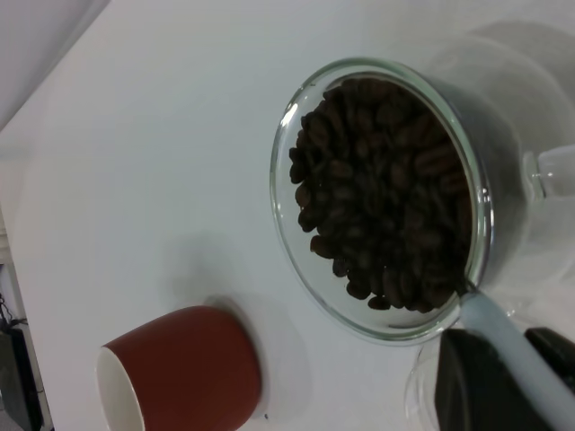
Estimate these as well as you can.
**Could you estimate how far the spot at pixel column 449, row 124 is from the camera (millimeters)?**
151 millimeters

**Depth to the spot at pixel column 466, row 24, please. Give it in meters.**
0.213 meters

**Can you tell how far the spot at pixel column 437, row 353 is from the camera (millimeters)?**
259 millimeters

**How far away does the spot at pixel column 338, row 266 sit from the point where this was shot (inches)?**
7.6 inches

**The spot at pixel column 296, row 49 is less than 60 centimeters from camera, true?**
yes

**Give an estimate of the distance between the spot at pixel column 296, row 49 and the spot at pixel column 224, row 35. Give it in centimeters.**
6.7 centimeters

